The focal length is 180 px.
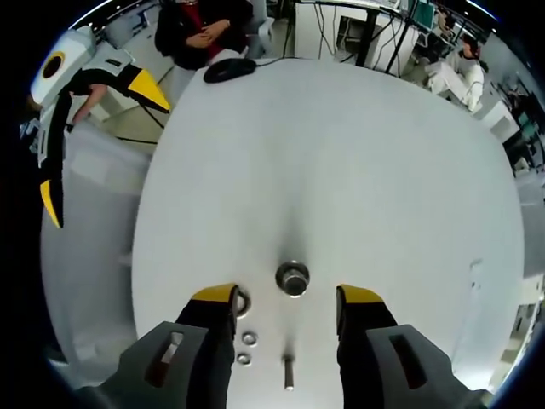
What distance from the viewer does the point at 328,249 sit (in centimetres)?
19.3

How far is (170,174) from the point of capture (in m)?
0.23

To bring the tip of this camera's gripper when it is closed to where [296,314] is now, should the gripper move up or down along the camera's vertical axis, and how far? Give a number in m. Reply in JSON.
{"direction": "down", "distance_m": 0.055}

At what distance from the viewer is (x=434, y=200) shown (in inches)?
7.92

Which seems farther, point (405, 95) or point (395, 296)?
point (405, 95)

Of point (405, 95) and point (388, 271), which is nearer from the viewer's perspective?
point (388, 271)

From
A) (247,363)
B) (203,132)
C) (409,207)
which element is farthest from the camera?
(203,132)

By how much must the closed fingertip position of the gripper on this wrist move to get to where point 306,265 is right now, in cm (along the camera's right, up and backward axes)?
(2.6, 0.0, -6.4)

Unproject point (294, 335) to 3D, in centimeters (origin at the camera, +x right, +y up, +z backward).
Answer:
(1.7, -14.2, -16.8)

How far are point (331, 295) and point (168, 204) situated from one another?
238 mm

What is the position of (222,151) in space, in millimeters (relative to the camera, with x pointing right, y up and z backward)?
(-78, 80, -233)

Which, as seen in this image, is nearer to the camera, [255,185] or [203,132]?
[255,185]

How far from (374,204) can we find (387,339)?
18.8 centimetres

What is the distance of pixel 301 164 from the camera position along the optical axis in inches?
8.71

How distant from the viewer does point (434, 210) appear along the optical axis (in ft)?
0.65

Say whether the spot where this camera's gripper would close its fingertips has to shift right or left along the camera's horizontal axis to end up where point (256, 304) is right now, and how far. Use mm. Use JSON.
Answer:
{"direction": "left", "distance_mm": 29}

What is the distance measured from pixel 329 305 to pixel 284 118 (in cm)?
25.4

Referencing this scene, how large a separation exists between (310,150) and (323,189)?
0.06 meters

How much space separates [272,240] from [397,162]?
209 mm

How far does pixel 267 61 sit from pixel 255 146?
24.3cm

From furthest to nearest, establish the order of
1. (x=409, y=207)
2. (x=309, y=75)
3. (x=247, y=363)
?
(x=309, y=75) > (x=409, y=207) > (x=247, y=363)

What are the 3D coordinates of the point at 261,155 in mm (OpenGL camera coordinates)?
(-22, 70, -227)

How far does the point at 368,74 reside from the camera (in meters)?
0.28

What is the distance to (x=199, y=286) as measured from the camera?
0.19m

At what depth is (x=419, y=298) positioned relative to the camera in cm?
16.7

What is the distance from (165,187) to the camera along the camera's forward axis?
0.734ft

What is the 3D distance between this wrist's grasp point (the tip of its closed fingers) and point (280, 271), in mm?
56
